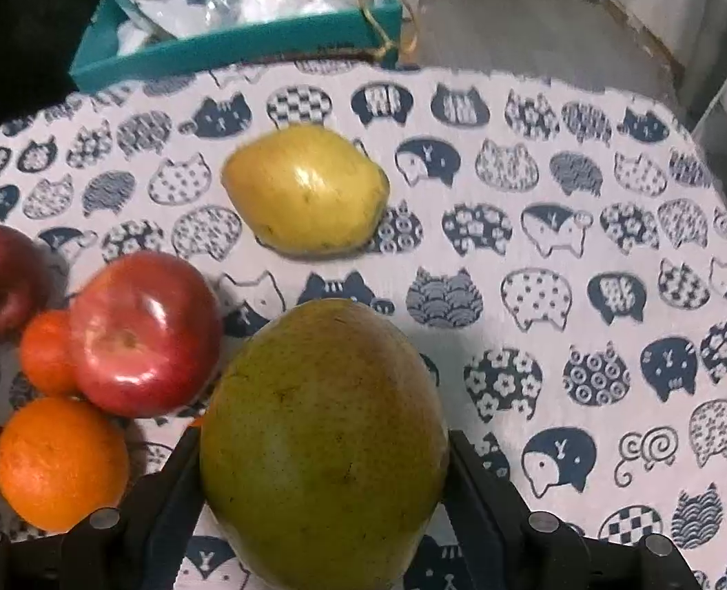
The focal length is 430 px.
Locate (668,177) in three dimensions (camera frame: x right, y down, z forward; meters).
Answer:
(0.215, -0.086, 0.235)

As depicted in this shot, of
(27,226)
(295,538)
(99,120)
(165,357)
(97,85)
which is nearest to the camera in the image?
(295,538)

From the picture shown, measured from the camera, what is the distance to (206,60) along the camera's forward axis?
0.355 m

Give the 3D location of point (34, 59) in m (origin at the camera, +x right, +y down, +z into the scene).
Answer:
(-0.486, -0.381, 0.429)

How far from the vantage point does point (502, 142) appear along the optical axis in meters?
0.251

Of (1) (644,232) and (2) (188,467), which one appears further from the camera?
(1) (644,232)

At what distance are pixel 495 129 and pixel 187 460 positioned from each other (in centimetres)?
25.5

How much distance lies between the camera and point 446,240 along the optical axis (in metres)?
0.231

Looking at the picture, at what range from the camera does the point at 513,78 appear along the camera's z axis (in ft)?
0.850

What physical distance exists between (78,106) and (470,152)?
11.27 inches

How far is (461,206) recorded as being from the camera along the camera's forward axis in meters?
0.239

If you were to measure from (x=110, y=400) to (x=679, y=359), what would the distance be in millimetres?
286

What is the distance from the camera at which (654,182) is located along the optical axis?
0.780 ft

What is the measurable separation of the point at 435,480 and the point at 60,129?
33.7 centimetres

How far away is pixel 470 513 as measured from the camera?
8.1 centimetres

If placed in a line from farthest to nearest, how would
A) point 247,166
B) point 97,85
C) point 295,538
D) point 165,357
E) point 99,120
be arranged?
1. point 97,85
2. point 99,120
3. point 247,166
4. point 165,357
5. point 295,538

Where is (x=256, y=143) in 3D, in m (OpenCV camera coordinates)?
(-0.051, -0.075, 0.193)

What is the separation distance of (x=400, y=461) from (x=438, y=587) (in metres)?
0.120

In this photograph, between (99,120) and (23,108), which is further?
(23,108)

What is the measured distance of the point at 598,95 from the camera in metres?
0.262

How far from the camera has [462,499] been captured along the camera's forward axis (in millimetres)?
86

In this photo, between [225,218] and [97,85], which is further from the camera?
[97,85]

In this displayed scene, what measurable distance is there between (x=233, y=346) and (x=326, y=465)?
142 millimetres
